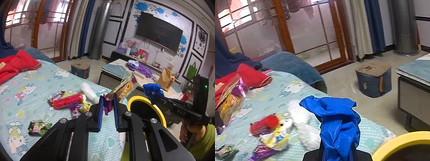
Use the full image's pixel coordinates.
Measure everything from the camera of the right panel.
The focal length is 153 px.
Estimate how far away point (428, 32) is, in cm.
184.6
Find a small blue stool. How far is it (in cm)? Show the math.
Location: (373, 82)
Opposite edges: (357, 81), (391, 75)
Span in the image = √((391 − 357)² + (81 − 75)²) = 35 px
Actual span ≈ 31.8 cm
Depth = focal length × actual span / span in the image = 153 × 31.8 / 35 = 139.0 cm
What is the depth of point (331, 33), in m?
2.047
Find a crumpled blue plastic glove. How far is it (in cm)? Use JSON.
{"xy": [338, 128], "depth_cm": 10.4}
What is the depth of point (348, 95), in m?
1.490
